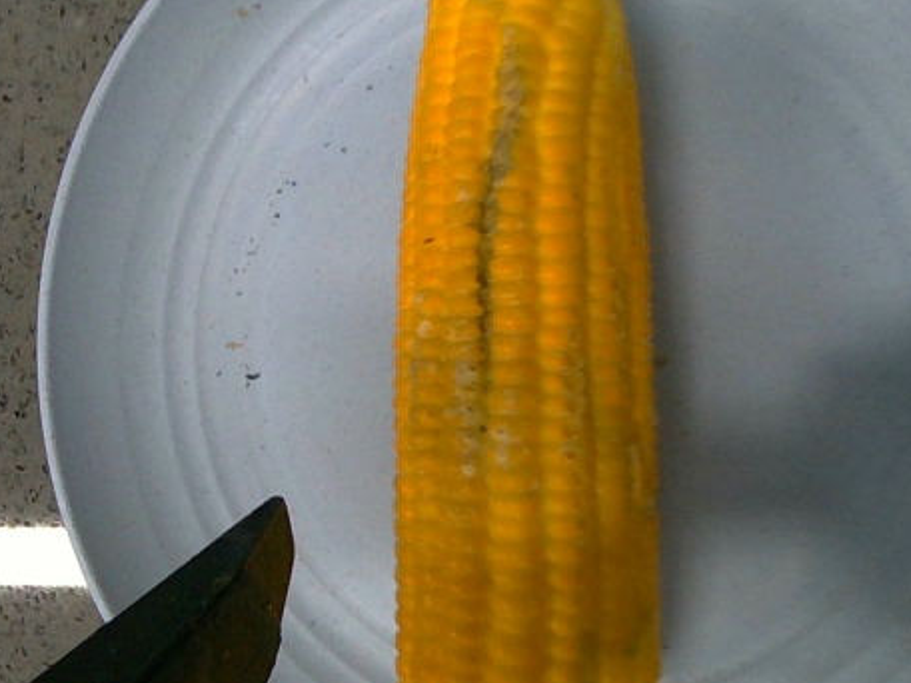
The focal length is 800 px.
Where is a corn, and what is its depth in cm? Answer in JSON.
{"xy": [524, 404], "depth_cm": 12.7}
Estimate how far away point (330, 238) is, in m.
0.186
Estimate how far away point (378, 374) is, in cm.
18.1
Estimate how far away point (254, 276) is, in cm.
18.7
